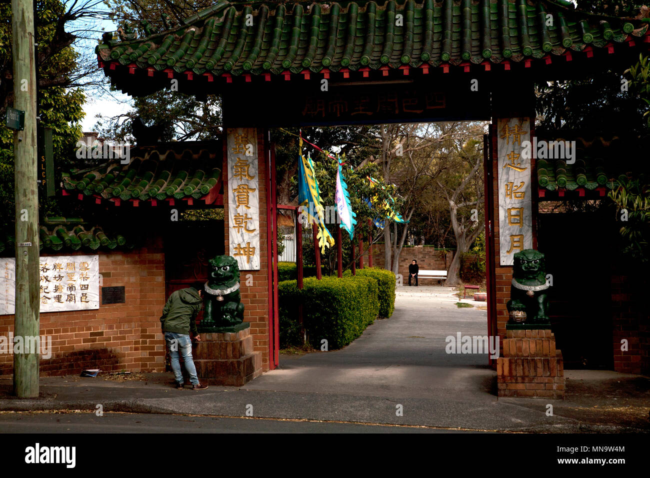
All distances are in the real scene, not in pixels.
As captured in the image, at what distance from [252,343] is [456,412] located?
371 cm

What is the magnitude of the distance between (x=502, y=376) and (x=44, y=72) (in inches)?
549

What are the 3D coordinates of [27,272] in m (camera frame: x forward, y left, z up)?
(8.19, 4.06, -0.45)

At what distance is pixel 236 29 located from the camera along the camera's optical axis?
398 inches

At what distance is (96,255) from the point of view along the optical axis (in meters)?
10.1

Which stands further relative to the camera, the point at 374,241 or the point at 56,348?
the point at 374,241

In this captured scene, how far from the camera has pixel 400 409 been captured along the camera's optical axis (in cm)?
755

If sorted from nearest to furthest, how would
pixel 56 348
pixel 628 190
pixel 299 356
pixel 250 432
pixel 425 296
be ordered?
pixel 250 432
pixel 628 190
pixel 56 348
pixel 299 356
pixel 425 296

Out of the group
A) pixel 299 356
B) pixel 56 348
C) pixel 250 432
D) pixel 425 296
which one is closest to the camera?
pixel 250 432

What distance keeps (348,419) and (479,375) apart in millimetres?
3322

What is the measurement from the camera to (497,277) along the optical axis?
9.34m

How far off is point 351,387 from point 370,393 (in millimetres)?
460

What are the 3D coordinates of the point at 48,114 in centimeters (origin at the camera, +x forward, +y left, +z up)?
(1723, 794, 358)

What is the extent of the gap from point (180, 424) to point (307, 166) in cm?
706

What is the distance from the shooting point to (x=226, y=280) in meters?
9.08

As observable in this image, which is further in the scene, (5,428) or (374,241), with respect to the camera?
(374,241)

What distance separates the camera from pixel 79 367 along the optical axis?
9.99 metres

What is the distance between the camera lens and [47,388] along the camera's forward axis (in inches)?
344

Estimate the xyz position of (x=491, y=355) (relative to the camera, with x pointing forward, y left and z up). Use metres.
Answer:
(10.28, -2.85, -1.99)

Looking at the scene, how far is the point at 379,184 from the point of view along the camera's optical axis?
60.4ft

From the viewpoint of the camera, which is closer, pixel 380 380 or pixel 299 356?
pixel 380 380

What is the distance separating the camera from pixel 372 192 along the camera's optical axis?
1808 cm

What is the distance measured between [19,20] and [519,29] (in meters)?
7.17
